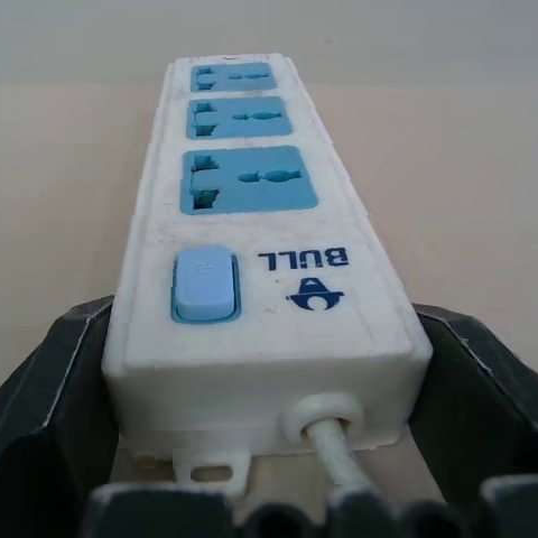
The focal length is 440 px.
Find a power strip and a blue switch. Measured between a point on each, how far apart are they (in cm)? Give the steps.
Power strip: at (265, 322), depth: about 7.7 cm
Blue switch: at (205, 294), depth: about 7.8 cm
Offset in the image plane: about 1.1 cm
Depth offset = 7.8 - 7.7 = 0.1 cm
Total distance = sqrt(offset in the image plane^2 + depth offset^2) = sqrt(1.1^2 + 0.1^2) = 1.1 cm
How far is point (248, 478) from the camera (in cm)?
9.1
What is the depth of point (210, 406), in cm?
7.7
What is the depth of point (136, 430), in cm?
8.0
